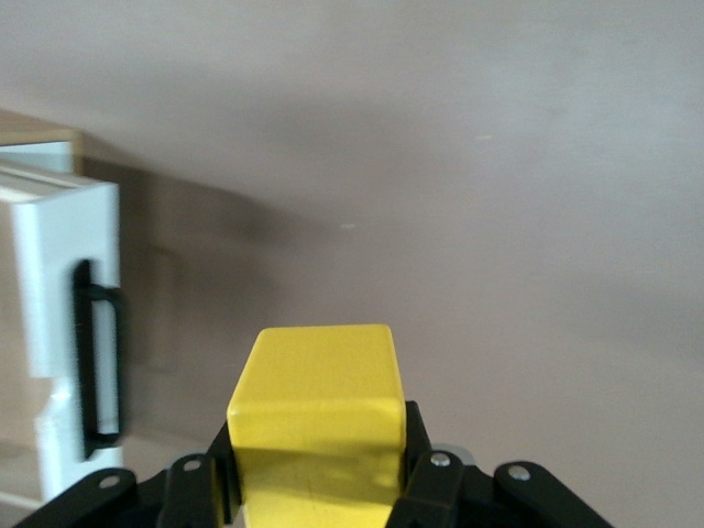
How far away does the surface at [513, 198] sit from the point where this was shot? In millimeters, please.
~397 mm.
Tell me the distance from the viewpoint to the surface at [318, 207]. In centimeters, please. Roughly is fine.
~44 cm.
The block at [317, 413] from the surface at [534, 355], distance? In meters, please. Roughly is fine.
~0.39 m.
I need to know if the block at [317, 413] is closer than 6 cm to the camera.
No.
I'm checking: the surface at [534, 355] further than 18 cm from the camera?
Yes.
